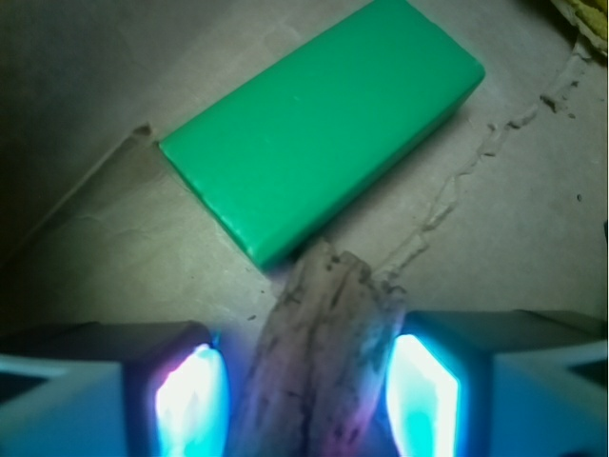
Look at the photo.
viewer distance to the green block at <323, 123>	5.5 cm
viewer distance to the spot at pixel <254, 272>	6.5 cm
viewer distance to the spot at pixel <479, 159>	7.1 cm
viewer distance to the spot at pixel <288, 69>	5.8 cm
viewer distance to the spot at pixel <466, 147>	7.1 cm
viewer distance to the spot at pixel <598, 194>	6.7 cm
